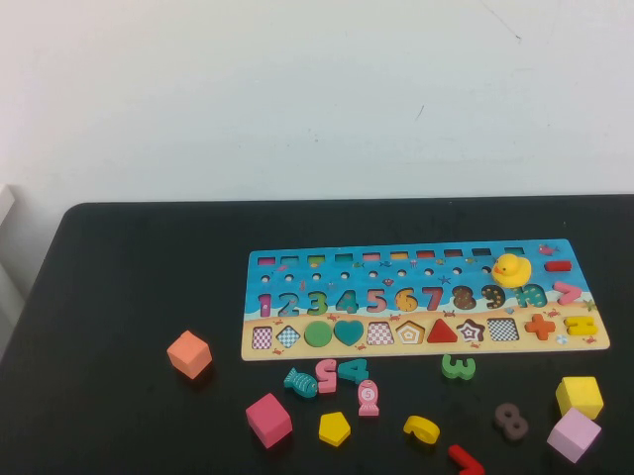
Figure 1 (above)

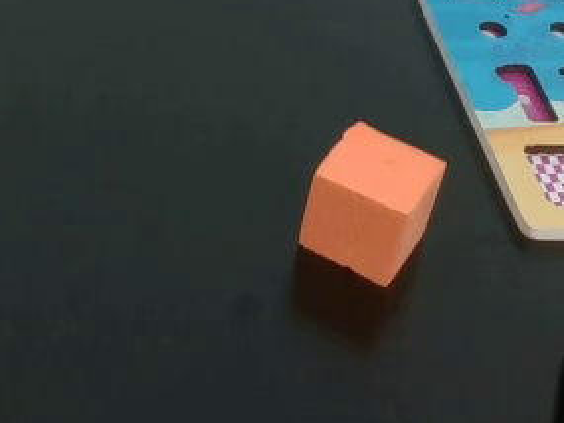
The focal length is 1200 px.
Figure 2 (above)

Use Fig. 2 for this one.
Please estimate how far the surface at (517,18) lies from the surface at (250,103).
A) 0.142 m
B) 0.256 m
A) 0.142 m
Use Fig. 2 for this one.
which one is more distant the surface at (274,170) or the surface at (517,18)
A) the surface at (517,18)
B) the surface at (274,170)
A) the surface at (517,18)
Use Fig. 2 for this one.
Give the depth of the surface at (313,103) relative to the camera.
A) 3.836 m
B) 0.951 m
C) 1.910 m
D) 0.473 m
D) 0.473 m
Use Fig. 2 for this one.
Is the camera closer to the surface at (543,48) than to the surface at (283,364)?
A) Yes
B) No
B) No
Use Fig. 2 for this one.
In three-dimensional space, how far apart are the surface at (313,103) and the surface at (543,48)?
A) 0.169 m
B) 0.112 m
B) 0.112 m
